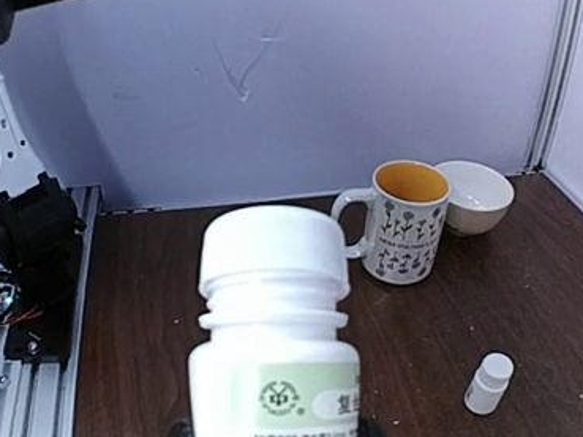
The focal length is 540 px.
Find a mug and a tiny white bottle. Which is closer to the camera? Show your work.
Mug: at (395, 202), depth ≈ 53.8 cm
Tiny white bottle: at (490, 380), depth ≈ 41.4 cm
Compare the depths: 41.4 < 53.8
Closer to the camera: tiny white bottle
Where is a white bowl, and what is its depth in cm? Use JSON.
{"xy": [479, 191], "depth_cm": 68.1}
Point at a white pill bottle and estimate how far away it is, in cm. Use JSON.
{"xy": [272, 376], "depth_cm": 7.3}
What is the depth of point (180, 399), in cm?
45.5
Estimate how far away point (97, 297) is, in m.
0.568
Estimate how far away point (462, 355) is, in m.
0.501
